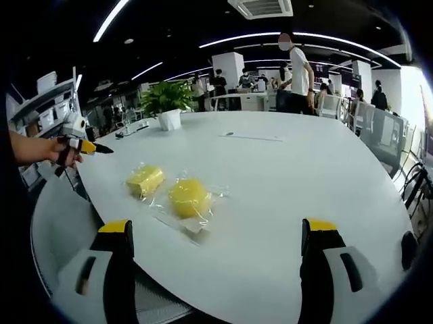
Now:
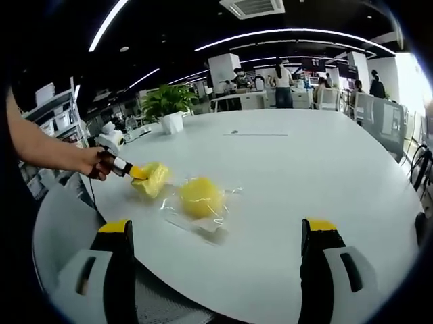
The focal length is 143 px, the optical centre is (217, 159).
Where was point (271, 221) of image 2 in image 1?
[254, 227]
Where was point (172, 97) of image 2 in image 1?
[171, 94]
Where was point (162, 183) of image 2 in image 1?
[154, 181]
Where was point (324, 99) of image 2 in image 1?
[324, 105]
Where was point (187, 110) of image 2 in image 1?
[185, 108]
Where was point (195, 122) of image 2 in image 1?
[193, 120]
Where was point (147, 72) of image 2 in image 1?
[150, 65]
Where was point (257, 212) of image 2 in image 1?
[241, 217]
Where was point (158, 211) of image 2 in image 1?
[149, 208]
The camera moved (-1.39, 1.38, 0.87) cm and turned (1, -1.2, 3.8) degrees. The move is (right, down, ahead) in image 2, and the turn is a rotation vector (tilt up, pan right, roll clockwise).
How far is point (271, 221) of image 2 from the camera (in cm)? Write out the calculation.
Same point in image 1: (254, 227)
Lens distortion: too large to triangulate
Depth ~ 20.6 cm
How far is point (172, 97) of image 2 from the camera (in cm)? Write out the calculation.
Same point in image 1: (171, 94)
Lens distortion: too large to triangulate
Depth ~ 77.8 cm
